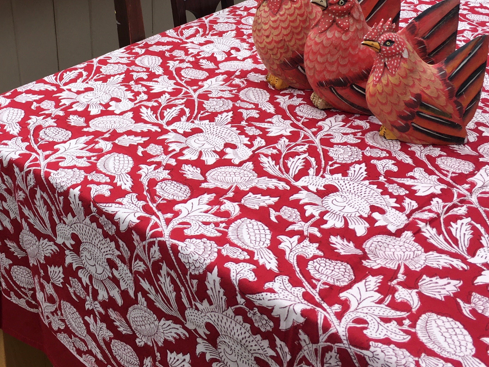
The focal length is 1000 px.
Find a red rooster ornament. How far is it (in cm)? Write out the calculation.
Position in the image: (356, 58)
Edges: (304, 66), (457, 14)
Size in pixels = sqrt((457 - 304)^2 + (66 - 14)^2) = 162 px
Actual size ≈ 22.1 cm
Distance from the camera = focal length * actual size / size in pixels = 1000 * 22.1 / 162 = 136.4 cm
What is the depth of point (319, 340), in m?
1.119
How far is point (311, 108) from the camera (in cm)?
142.7
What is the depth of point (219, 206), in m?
1.249
